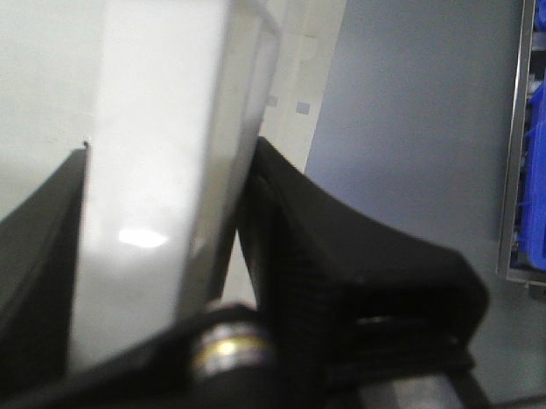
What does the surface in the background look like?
A plain, smooth grey surface
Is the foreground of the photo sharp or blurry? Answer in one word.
Blurry
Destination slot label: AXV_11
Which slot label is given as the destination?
The destination slot label is AXV_11.
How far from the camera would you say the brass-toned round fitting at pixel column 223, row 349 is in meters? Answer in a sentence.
In this image, the depth of the brass-toned round fitting at pixel column 223, row 349 is roughly 0.06 m.
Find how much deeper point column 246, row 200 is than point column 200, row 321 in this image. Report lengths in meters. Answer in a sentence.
Relative to point column 200, row 321, point column 246, row 200 is further back by 0.05 m.
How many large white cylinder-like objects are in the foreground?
There is one large white cylinder-like object in the foreground.
